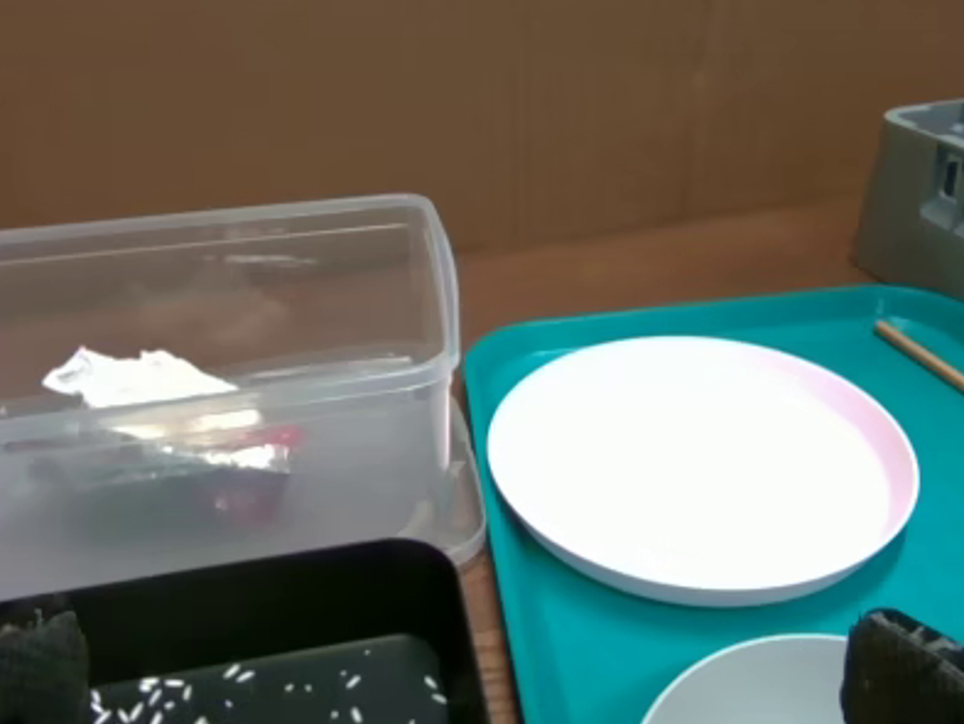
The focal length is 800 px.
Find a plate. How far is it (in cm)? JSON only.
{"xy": [702, 467], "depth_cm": 37.2}
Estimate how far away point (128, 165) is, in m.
0.552
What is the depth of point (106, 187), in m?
0.556
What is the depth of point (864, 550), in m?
0.307
